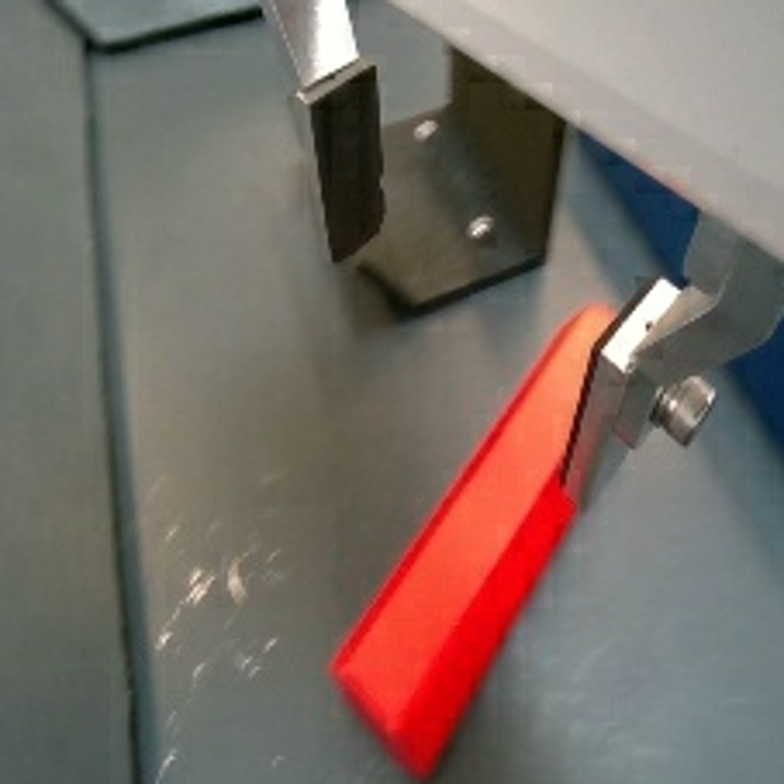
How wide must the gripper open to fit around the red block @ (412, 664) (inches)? ~1.5 in
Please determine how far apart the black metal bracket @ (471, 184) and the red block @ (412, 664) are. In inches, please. ~8.7 in
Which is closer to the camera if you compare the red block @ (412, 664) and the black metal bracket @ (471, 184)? the red block
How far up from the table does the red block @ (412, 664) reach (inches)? ~1.4 in
